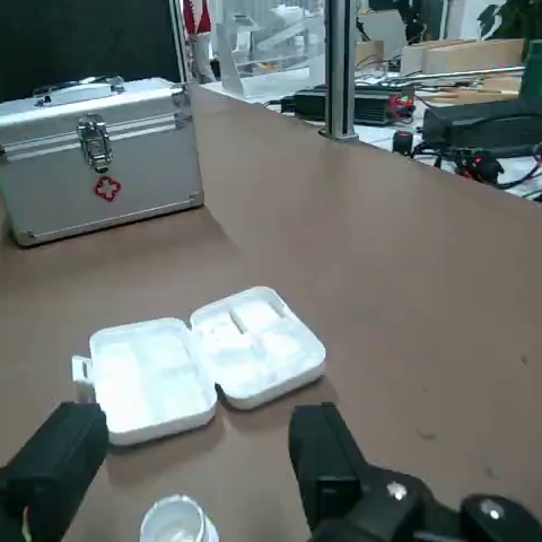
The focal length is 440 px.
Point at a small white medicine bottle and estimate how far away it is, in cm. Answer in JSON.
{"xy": [173, 522], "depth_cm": 18.2}
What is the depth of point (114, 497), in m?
0.244
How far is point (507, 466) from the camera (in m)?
0.234
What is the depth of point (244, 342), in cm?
32.2
